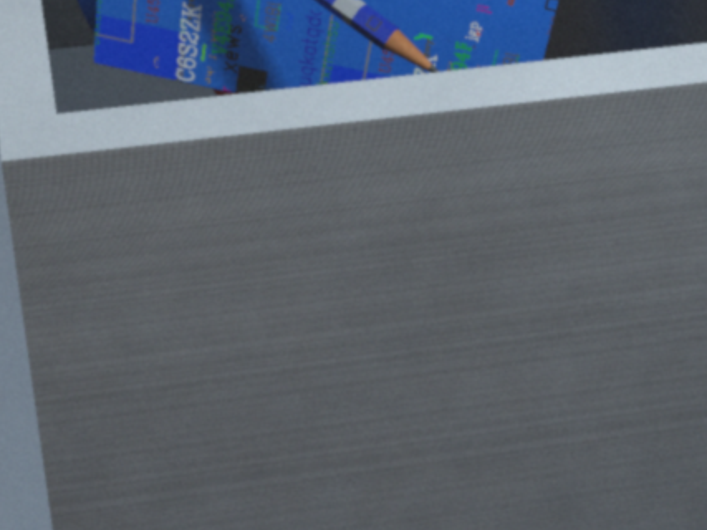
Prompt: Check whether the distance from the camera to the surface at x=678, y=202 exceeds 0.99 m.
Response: No.

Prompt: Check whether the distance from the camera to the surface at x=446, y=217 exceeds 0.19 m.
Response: Yes.

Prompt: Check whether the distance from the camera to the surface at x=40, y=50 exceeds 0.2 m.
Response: Yes.

